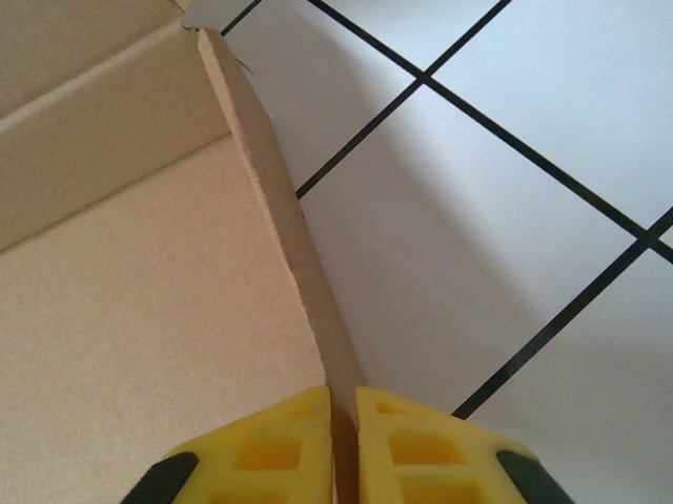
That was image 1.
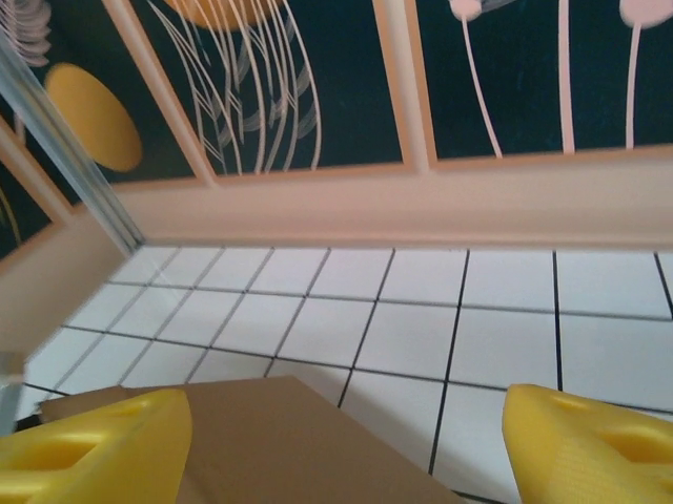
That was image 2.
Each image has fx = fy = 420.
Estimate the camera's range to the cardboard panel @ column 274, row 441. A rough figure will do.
As far as I can tell, the cardboard panel @ column 274, row 441 is 29 centimeters from the camera.
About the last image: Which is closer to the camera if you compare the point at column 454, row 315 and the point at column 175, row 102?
Comparing the point at column 454, row 315 and the point at column 175, row 102, the smaller distance from the camera belongs to the point at column 454, row 315.
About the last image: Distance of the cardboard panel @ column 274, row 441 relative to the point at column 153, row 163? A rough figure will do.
Measured in 3D, the distance from the point at column 153, row 163 to the cardboard panel @ column 274, row 441 is 56 centimeters.
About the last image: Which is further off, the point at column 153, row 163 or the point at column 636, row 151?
Between the point at column 153, row 163 and the point at column 636, row 151, the more distant from the lens is the point at column 153, row 163.
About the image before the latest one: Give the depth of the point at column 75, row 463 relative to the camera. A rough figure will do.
From the lens, the point at column 75, row 463 is about 16 centimeters away.
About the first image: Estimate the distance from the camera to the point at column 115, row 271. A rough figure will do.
In camera coordinates, the point at column 115, row 271 has a depth of 18 centimeters.
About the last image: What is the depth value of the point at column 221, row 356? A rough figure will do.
The distance from the camera to the point at column 221, row 356 is 52 centimeters.
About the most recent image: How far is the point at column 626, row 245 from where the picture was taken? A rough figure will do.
The camera sees the point at column 626, row 245 at a depth of 48 centimeters.
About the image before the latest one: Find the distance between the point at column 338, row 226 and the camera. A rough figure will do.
The depth at the point at column 338, row 226 is 16 centimeters.
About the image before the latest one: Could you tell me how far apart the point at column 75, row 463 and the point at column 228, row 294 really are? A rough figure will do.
The segment joining the point at column 75, row 463 and the point at column 228, row 294 has a length of 9 centimeters.
